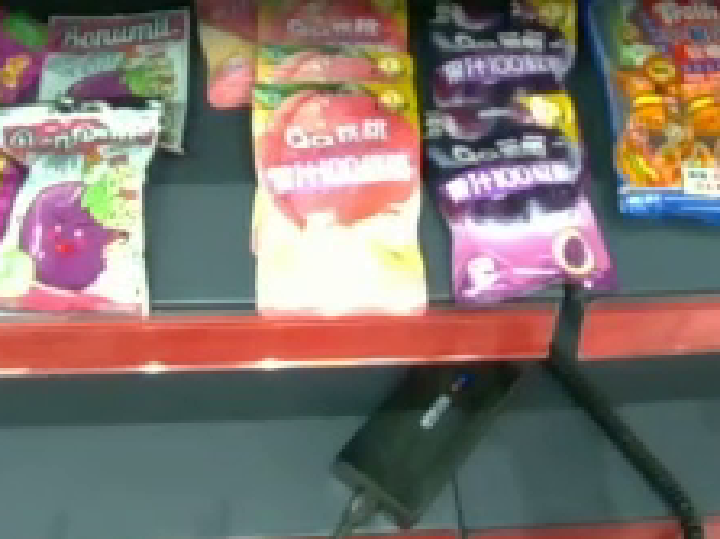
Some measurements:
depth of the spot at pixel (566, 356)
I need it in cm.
~75.7 centimeters
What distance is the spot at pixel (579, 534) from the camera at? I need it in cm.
~107.9 centimeters
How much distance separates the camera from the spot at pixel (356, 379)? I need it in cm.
~109.7 centimeters
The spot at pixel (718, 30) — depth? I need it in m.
~0.810 meters
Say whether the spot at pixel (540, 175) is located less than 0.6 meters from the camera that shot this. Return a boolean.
false
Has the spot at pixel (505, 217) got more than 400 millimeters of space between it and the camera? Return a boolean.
true
